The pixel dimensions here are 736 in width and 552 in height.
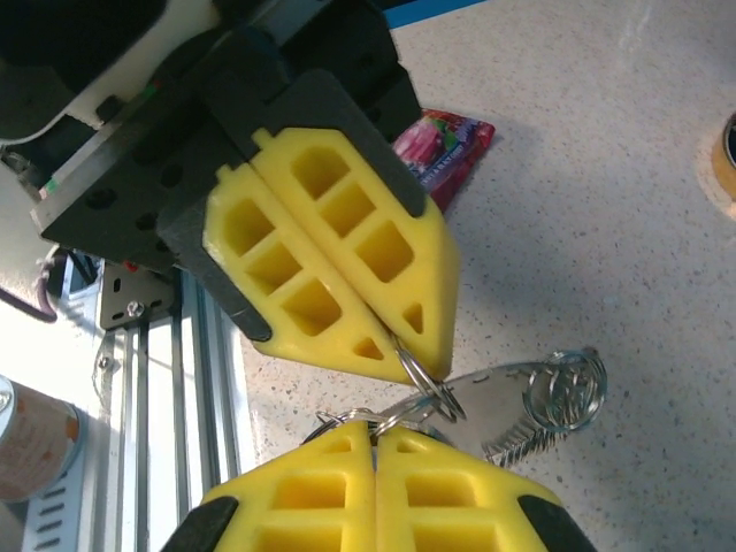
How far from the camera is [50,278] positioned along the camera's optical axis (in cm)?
43.9

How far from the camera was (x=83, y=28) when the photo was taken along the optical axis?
8.1 cm

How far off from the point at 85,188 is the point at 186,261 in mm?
32

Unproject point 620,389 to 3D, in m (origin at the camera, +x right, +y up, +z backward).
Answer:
(0.168, -0.073, -0.299)

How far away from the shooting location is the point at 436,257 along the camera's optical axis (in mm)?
97

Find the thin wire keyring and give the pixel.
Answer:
[346,418]

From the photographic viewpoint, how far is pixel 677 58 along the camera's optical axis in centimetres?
47.3

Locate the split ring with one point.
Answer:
(423,372)

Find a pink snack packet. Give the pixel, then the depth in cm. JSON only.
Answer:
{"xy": [443, 144], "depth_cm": 41.1}

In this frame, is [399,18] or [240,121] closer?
[240,121]

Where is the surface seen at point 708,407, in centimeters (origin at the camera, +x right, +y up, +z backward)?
(21.7, -8.1, -28.5)

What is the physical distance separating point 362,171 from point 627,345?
0.292 meters

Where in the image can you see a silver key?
(506,407)

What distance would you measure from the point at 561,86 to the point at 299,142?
47.0 cm

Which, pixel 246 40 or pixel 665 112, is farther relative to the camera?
pixel 665 112

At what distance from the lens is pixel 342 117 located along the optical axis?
0.099 m

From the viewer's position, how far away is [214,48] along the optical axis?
0.105 m

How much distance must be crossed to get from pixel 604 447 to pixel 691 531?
0.058 meters

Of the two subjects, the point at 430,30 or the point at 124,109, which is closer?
the point at 124,109

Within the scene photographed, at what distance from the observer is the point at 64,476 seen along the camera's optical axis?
0.325 m

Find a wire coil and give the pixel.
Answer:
(566, 385)

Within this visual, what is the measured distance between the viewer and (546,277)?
1.162 ft
